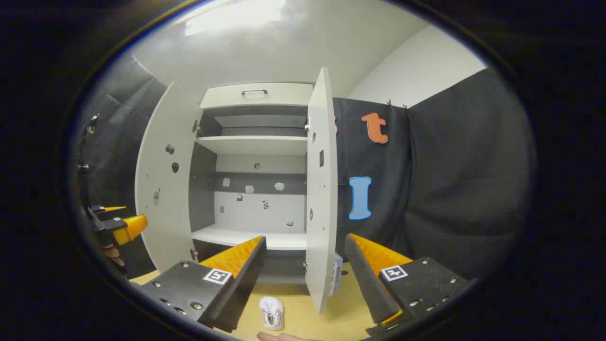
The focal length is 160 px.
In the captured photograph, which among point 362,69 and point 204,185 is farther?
point 362,69

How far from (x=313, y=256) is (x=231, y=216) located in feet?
1.908

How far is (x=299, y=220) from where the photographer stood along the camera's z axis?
0.794m

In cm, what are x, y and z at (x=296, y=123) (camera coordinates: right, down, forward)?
(-4.2, -31.0, 77.3)

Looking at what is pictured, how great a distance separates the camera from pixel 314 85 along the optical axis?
2.050ft

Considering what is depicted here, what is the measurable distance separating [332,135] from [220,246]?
84.8cm

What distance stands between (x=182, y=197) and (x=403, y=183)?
128.3cm

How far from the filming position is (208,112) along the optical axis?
1.790 ft

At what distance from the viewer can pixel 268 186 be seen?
80.1 centimetres

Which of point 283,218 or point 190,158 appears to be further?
point 283,218

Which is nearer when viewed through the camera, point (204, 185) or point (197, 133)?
point (197, 133)

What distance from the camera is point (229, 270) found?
0.076m

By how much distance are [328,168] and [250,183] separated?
0.615 meters

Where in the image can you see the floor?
[303, 308]

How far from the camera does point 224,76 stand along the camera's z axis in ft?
5.384

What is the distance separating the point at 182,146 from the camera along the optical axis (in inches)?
16.11

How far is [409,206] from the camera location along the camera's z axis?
35.81 inches

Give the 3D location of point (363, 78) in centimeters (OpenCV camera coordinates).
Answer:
(95.2, -173.1, 182.6)
